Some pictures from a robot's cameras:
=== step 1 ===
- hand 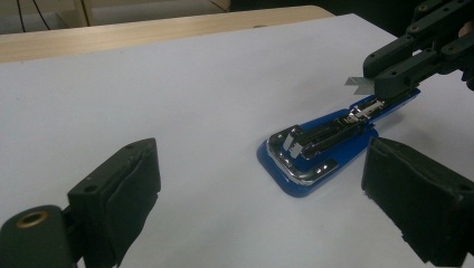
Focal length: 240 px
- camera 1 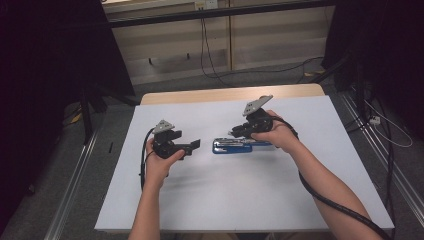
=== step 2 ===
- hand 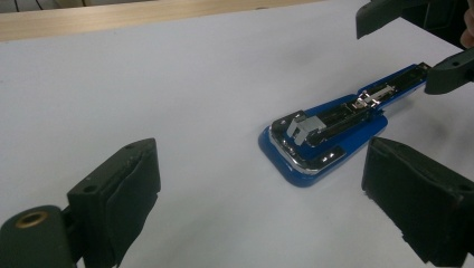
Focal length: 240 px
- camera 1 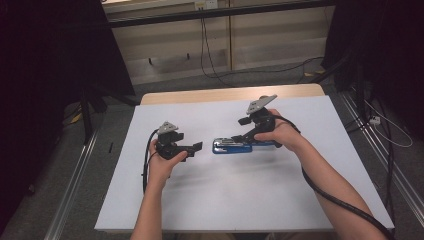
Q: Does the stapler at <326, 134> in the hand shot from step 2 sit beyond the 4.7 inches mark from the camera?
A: Yes.
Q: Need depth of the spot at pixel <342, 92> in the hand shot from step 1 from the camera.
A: 12.4 inches.
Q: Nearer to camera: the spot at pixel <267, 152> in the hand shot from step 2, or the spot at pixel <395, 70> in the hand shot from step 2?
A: The spot at pixel <267, 152> in the hand shot from step 2.
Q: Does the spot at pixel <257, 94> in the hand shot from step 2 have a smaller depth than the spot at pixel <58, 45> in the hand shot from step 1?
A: Yes.
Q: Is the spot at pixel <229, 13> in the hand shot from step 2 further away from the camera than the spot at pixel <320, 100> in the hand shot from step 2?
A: Yes.
